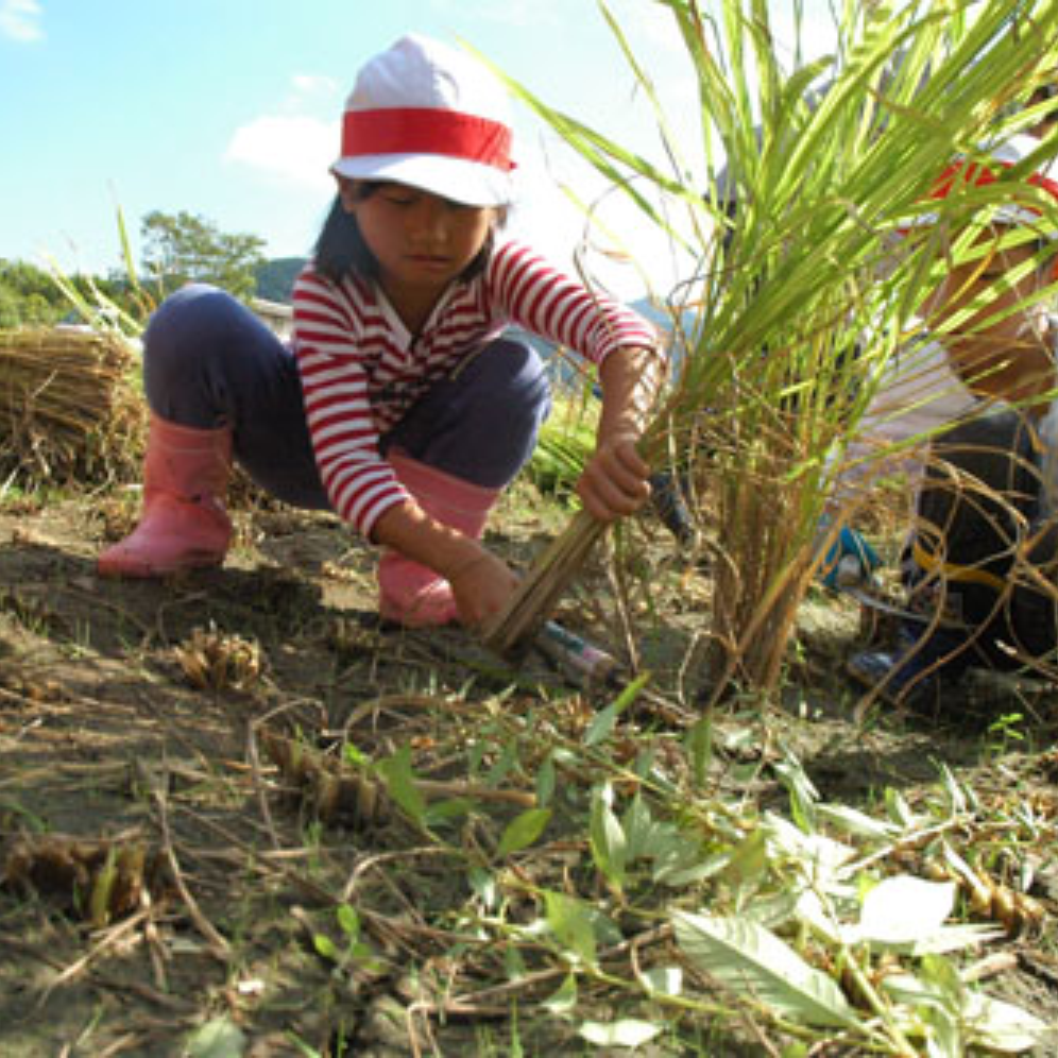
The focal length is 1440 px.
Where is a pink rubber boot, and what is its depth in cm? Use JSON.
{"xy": [406, 572], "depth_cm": 177.7}
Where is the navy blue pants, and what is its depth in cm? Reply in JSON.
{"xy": [269, 399], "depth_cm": 188.7}
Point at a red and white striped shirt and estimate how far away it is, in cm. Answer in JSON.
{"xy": [403, 364], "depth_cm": 180.9}
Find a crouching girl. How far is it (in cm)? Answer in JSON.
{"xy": [387, 361], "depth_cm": 179.7}
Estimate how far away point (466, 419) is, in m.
1.83
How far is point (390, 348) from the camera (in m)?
1.78
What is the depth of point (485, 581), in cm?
158.3
